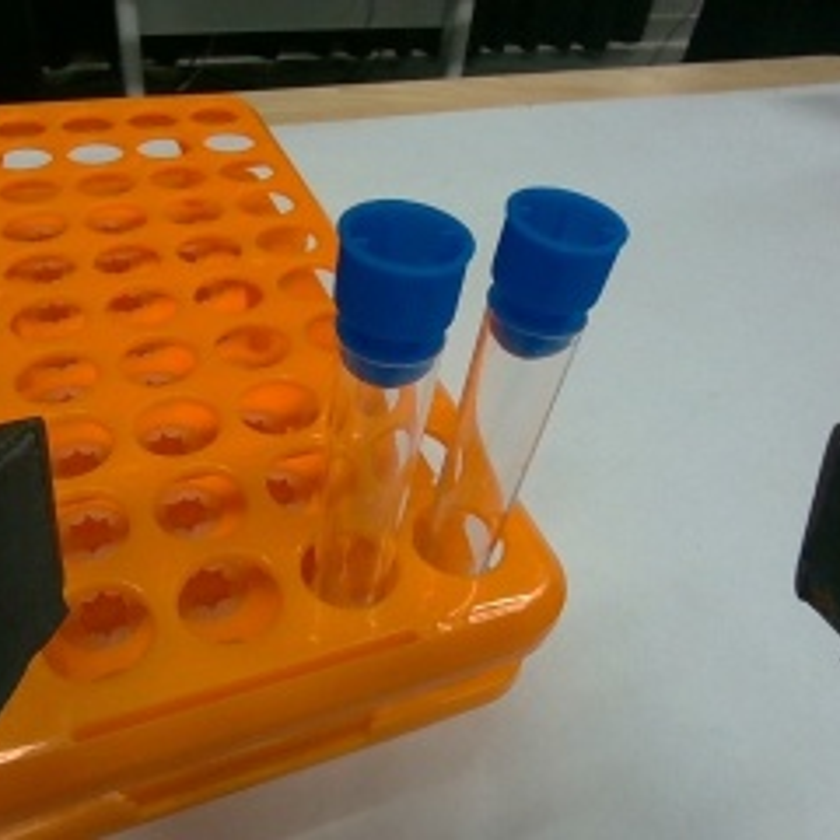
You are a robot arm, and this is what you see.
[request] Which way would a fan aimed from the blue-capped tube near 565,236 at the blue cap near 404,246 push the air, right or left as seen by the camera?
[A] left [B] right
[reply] [A] left
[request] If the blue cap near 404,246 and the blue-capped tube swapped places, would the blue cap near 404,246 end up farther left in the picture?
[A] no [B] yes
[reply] [A] no
